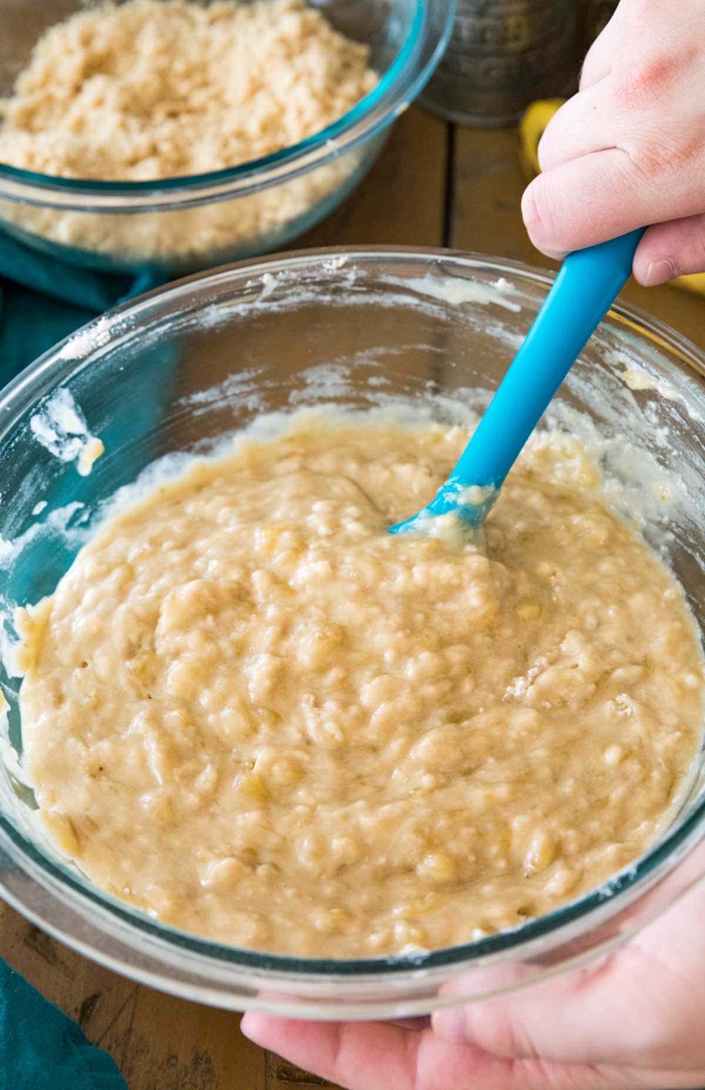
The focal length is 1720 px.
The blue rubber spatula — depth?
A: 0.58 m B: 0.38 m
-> A: 0.58 m
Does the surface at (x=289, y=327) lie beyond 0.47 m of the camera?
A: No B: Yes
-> B: Yes
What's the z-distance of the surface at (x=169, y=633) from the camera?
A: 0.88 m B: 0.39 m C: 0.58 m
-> C: 0.58 m
